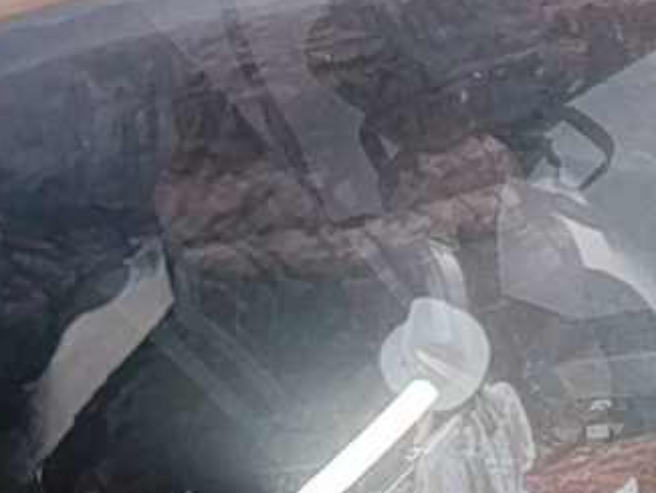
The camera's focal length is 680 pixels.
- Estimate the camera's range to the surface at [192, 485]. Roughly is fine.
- 10 centimetres
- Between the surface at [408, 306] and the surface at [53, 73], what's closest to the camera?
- the surface at [53, 73]
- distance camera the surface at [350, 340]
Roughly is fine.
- 12 centimetres
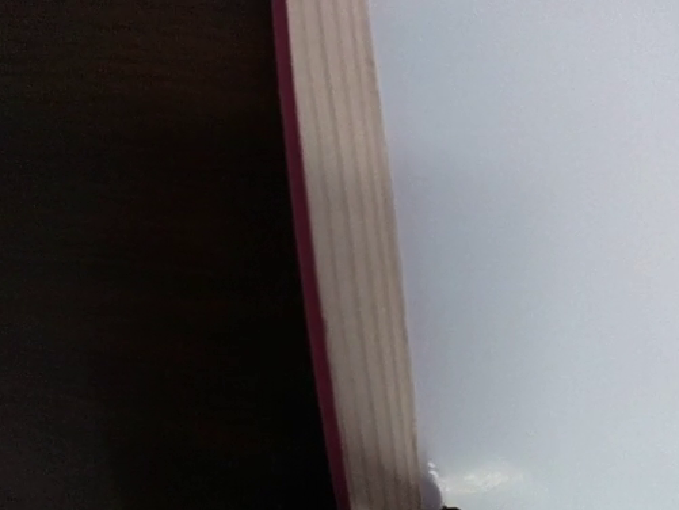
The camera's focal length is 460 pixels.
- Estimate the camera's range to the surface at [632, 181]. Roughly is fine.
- 11 centimetres
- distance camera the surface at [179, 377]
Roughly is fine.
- 8 centimetres
